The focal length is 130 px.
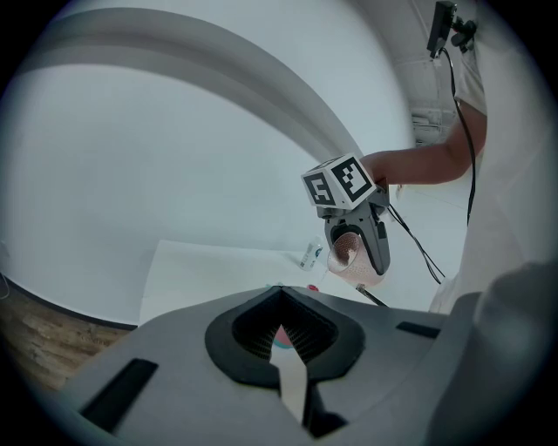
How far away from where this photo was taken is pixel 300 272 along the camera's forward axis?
56.9cm

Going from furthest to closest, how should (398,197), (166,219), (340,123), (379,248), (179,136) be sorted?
(398,197) → (340,123) → (166,219) → (179,136) → (379,248)

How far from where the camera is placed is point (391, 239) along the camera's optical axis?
183.6 cm

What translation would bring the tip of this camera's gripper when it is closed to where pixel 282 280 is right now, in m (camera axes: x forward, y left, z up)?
(0.353, -0.001, -0.156)

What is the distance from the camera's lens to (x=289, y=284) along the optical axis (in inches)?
17.80

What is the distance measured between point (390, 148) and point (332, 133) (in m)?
0.800

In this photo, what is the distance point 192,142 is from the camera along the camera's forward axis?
372 millimetres

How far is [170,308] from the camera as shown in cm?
19.2

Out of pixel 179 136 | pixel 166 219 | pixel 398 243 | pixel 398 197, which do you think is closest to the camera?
pixel 179 136

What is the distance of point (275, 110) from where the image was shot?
1.567ft

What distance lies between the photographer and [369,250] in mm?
178

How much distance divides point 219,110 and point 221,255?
549 mm

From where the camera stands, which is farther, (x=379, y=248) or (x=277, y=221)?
(x=277, y=221)

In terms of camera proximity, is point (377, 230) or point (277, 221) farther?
point (277, 221)

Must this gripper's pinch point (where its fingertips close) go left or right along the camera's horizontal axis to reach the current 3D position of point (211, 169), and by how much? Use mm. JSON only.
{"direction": "left", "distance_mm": 264}

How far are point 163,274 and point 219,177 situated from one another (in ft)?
1.246

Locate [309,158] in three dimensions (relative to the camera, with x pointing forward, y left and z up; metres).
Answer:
(0.666, -0.160, 0.353)

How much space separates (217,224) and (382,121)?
1.336 metres

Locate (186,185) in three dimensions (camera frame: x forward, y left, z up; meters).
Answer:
(0.412, 0.341, 0.137)

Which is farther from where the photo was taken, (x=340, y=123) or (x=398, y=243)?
(x=398, y=243)

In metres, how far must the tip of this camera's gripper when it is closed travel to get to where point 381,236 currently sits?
0.162

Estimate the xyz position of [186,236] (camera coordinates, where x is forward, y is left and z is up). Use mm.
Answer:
(466, 378, -53)

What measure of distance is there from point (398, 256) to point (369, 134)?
2.101 metres

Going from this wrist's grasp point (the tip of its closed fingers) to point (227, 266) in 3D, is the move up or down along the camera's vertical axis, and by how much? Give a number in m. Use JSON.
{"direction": "down", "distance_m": 0.092}

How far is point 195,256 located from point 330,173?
0.452 metres

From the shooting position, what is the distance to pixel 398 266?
1699 mm

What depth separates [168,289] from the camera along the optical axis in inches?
9.05
